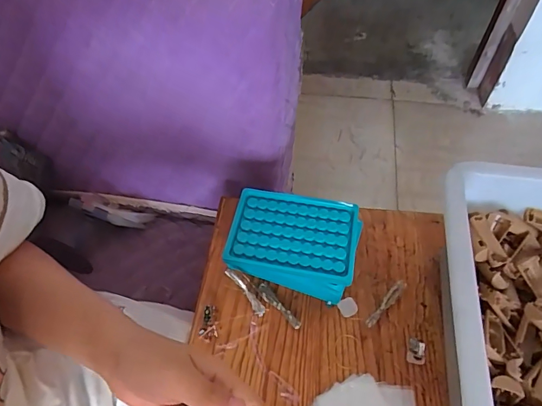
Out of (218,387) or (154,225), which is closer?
(218,387)

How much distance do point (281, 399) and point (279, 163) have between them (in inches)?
11.75

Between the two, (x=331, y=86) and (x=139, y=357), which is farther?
(x=331, y=86)

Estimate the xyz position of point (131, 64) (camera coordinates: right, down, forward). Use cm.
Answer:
(-16.0, -15.9, 45.9)

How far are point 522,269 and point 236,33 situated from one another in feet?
1.196

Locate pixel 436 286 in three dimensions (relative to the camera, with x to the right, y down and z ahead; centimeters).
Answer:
(18.6, 9.5, 46.4)

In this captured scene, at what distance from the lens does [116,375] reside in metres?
0.271

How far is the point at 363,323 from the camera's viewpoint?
431mm

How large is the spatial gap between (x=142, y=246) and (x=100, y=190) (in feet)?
0.363

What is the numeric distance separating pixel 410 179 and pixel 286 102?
86.4 cm

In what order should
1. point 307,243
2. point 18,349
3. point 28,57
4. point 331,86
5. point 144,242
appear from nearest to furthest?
point 18,349 → point 307,243 → point 28,57 → point 144,242 → point 331,86

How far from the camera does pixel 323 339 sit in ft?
1.399

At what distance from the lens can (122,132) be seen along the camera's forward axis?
531 millimetres

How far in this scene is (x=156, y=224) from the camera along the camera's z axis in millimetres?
615

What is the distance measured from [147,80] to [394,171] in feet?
3.163

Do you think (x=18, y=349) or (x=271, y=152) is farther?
(x=271, y=152)

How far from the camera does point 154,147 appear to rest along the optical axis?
0.539 metres

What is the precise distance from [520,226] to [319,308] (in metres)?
0.220

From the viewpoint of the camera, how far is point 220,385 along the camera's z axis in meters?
0.257

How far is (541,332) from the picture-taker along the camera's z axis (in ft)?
1.191

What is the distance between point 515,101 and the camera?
4.920 ft

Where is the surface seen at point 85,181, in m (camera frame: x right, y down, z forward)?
(-0.280, -0.032, 0.602)

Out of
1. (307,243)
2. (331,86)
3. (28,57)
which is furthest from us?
(331,86)
